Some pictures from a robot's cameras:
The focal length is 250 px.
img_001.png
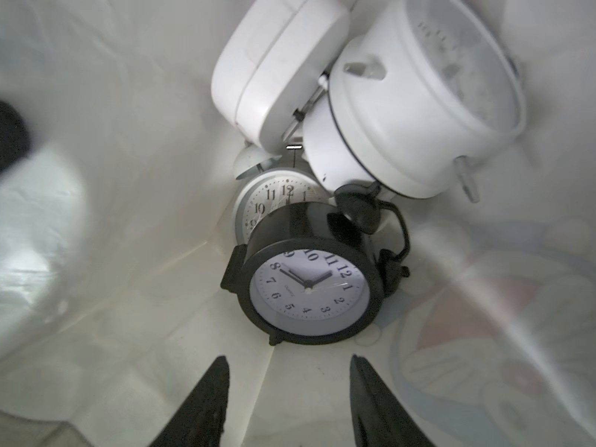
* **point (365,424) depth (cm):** 7.7
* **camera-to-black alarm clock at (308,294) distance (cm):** 18.6
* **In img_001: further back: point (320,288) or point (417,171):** point (320,288)
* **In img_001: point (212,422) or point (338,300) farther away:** point (338,300)
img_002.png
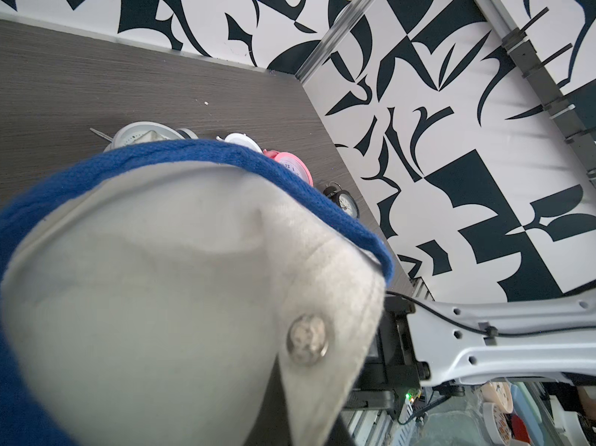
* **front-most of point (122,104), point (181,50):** point (122,104)
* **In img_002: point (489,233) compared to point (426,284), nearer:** point (489,233)
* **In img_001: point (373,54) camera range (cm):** 12.6
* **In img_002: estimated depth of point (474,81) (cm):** 58.3
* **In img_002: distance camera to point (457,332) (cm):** 21.3
